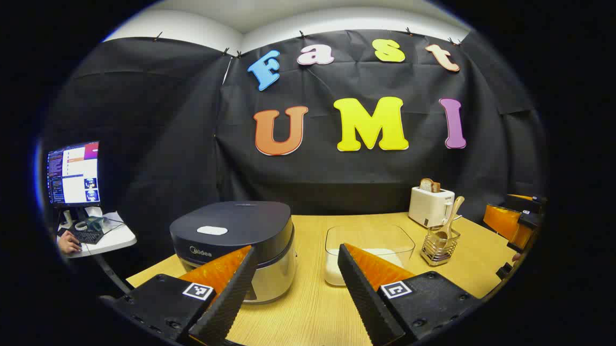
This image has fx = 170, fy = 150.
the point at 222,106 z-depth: 930 millimeters
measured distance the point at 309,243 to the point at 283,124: 676 millimeters
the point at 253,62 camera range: 917 millimeters
